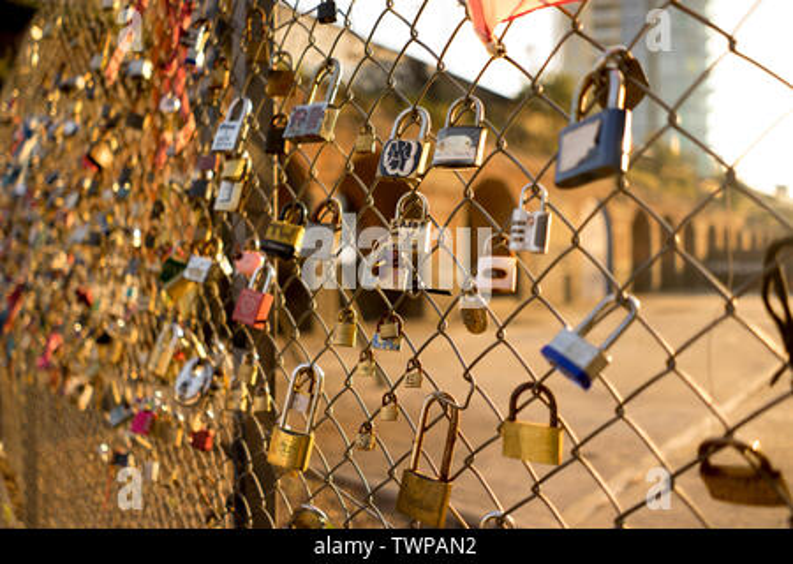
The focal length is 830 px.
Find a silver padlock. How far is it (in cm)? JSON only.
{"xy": [585, 351], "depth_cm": 52.5}
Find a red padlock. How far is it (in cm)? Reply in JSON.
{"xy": [256, 300], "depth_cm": 79.6}
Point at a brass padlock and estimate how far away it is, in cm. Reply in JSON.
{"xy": [425, 487], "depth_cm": 62.5}
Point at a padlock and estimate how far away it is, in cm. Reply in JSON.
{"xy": [596, 131], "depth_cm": 50.9}
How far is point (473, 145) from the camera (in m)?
0.60
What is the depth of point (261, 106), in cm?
84.8
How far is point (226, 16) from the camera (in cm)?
89.2
